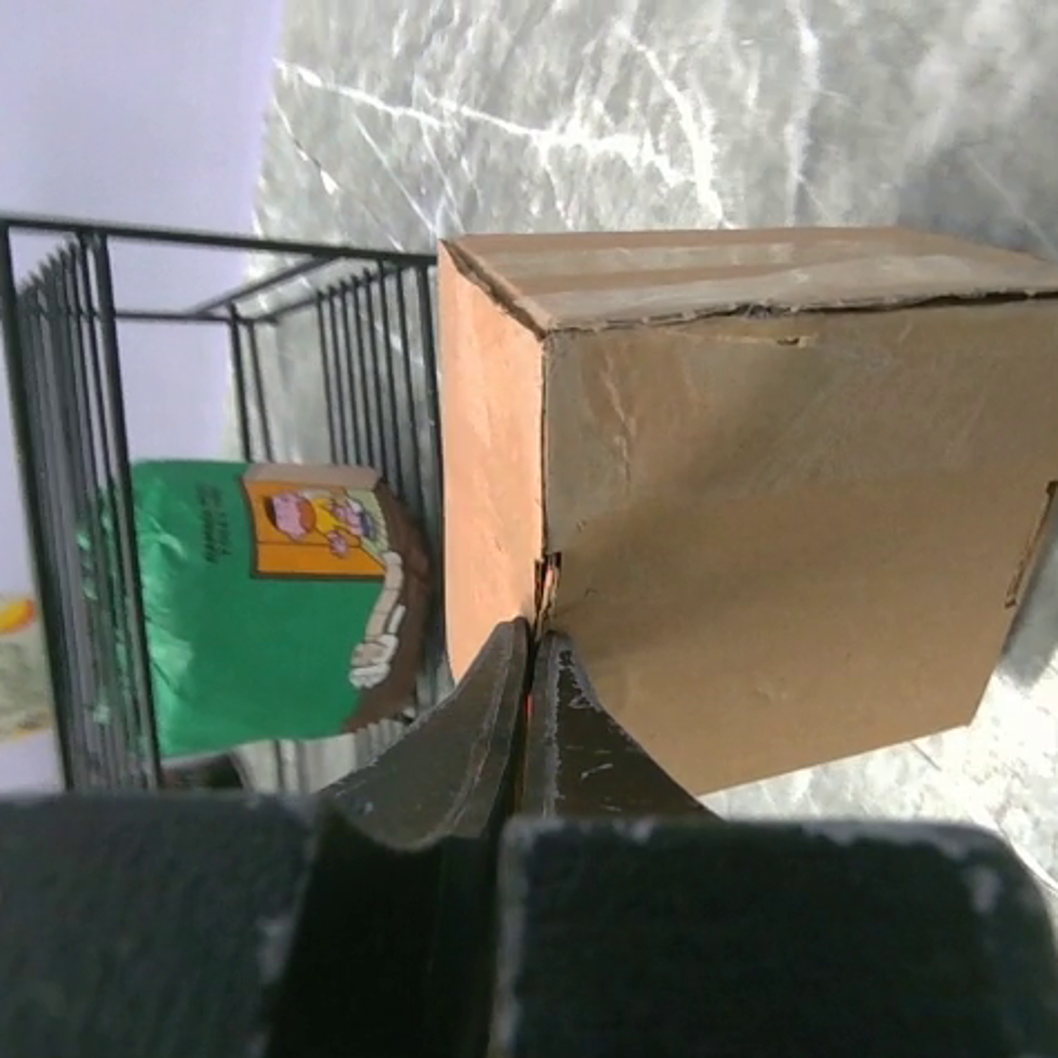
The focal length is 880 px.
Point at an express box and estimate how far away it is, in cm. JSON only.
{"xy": [780, 513], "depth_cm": 14.8}
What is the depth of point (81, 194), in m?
0.48
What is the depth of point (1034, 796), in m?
0.21
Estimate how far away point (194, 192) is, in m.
0.51
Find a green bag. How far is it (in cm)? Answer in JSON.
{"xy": [246, 602], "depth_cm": 33.3}
